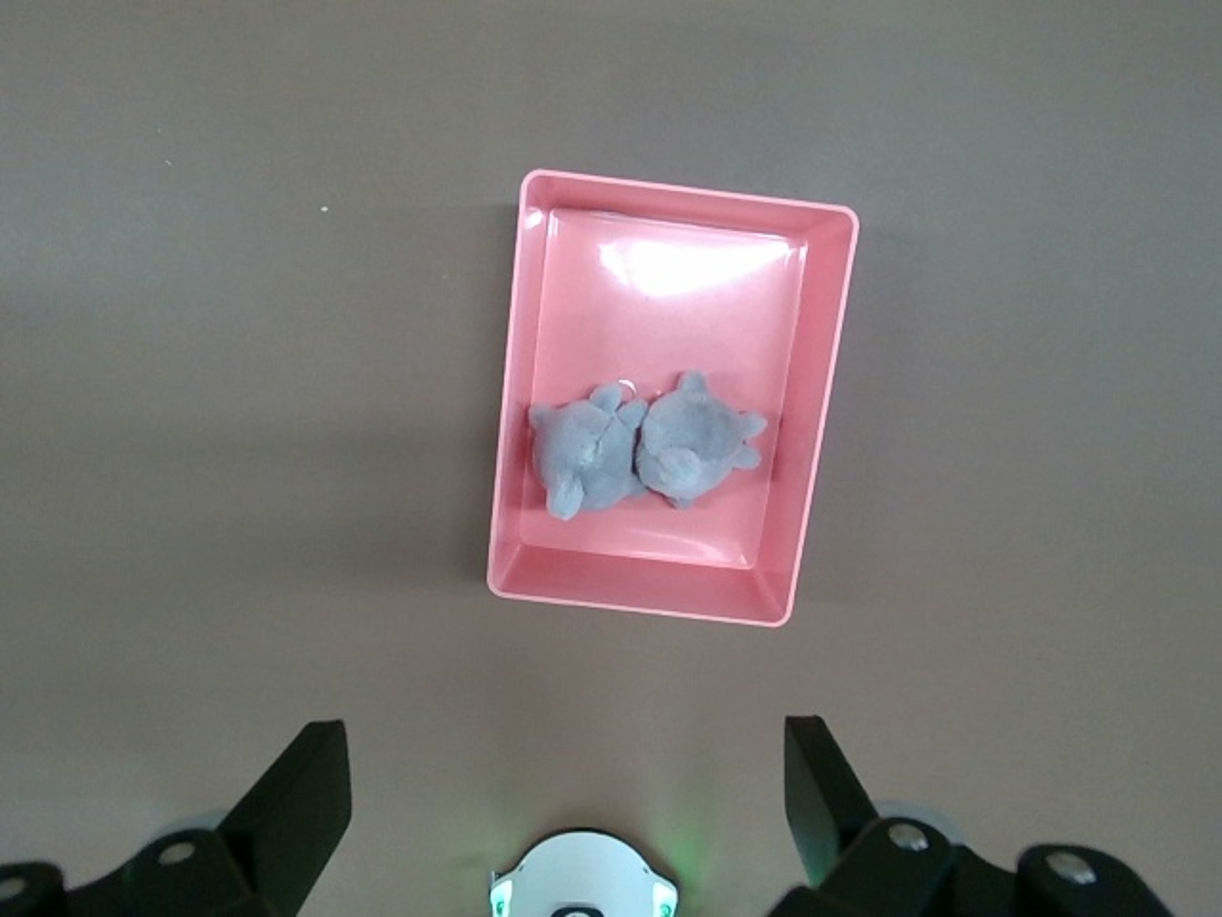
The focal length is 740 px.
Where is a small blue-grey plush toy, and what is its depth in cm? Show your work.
Location: (694, 438)
Edge pixels: (662, 494), (725, 405)
Apparent size = sqrt((725 - 662)^2 + (494 - 405)^2) = 109 px
Actual size ≈ 8.8 cm
Distance from the camera = focal length * actual size / apparent size = 740 * 8.8 / 109 = 59.7 cm
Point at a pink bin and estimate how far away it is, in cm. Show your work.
Location: (642, 281)
Edge pixels: (504, 381), (823, 417)
Apparent size = sqrt((823 - 504)^2 + (417 - 381)^2) = 321 px
Actual size ≈ 24.6 cm
Distance from the camera = focal length * actual size / apparent size = 740 * 24.6 / 321 = 56.7 cm
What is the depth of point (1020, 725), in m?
0.708
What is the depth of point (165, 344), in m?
0.642
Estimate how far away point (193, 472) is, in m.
0.668
